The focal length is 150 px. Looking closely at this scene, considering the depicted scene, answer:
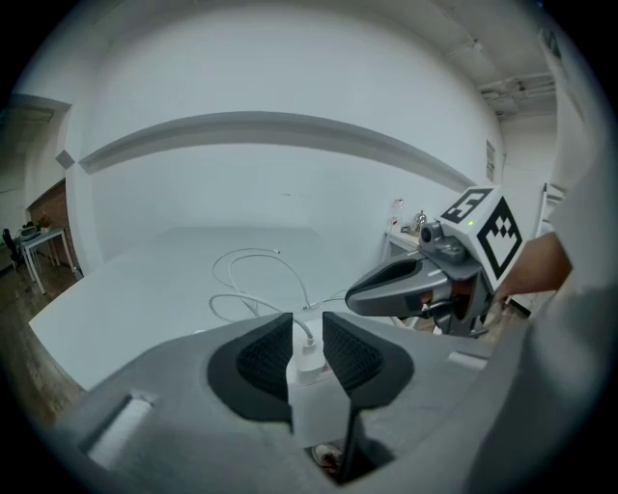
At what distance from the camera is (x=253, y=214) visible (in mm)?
999

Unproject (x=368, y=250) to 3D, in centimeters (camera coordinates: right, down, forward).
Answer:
(54.0, 5.4, 123.6)

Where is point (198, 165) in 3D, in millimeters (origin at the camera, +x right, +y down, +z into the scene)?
(-783, -568, 825)

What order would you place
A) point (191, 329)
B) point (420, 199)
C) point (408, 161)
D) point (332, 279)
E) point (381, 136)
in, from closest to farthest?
point (191, 329)
point (332, 279)
point (381, 136)
point (408, 161)
point (420, 199)

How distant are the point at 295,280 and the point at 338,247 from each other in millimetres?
819

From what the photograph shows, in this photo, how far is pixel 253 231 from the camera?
902mm

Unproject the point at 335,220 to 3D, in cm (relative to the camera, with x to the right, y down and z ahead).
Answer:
(21.6, -18.5, 110.4)

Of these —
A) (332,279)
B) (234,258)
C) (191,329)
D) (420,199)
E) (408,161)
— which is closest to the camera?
(191,329)

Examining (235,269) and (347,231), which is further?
(347,231)

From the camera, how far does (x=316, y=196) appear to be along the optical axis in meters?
1.03

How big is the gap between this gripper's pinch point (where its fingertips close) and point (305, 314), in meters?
0.21

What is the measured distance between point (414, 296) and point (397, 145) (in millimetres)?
1283

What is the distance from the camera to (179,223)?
3.018 feet

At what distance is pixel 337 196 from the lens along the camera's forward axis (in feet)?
3.44

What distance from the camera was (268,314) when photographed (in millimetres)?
286

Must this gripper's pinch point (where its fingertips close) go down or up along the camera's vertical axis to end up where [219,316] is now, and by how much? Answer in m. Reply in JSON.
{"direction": "down", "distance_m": 0.093}

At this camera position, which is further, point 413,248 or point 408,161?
point 408,161

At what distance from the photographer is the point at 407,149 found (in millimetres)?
907

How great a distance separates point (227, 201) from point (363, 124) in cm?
107.1

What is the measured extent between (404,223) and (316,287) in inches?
48.50

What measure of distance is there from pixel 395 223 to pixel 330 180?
0.65m

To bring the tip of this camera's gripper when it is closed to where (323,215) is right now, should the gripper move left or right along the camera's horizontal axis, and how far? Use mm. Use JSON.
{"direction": "right", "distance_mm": 115}

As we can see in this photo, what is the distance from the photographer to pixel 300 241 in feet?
2.48

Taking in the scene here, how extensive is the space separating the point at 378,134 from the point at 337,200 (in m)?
0.56

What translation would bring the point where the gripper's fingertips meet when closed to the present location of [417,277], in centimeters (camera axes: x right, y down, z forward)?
(10.2, -2.0, 1.3)

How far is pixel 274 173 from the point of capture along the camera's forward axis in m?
0.94
